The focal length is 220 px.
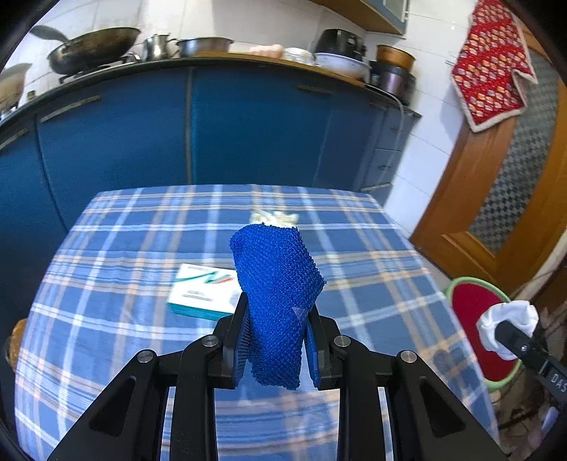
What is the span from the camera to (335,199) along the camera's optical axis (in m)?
0.391

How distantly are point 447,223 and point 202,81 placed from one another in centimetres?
134.4

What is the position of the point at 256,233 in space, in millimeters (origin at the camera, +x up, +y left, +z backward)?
(5, 11, -114)

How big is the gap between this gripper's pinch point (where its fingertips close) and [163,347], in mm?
122

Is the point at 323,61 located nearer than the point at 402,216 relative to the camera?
Yes

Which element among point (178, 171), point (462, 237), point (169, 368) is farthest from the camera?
point (462, 237)

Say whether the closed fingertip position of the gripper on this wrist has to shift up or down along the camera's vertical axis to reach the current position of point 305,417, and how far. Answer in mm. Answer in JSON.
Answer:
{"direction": "down", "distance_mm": 105}

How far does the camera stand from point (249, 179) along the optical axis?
2.137 ft

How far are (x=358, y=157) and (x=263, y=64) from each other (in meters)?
0.628

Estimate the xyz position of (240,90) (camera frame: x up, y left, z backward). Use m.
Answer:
(0.377, 0.095, -0.443)

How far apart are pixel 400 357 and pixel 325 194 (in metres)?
0.366

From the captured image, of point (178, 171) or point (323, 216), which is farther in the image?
point (178, 171)

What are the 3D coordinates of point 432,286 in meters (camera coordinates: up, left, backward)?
(-0.064, -0.224, -0.256)

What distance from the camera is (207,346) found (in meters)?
0.071

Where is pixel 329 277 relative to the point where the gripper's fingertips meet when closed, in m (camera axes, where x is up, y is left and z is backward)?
(-0.006, -0.059, -0.119)

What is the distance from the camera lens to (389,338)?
7.65 inches

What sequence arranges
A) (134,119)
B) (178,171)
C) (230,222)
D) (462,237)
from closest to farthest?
1. (230,222)
2. (134,119)
3. (178,171)
4. (462,237)

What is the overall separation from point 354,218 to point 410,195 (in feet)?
3.802

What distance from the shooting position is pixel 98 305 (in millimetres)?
170

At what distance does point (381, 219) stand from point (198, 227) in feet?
1.008

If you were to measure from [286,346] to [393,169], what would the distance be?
1391mm

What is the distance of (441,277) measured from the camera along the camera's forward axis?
1.078m

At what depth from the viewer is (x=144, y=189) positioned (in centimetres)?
34.0

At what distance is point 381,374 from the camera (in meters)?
0.061

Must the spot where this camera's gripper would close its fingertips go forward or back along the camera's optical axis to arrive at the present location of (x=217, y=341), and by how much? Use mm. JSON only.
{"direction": "back", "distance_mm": 57}

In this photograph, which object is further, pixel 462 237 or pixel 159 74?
pixel 462 237

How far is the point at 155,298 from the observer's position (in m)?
0.195
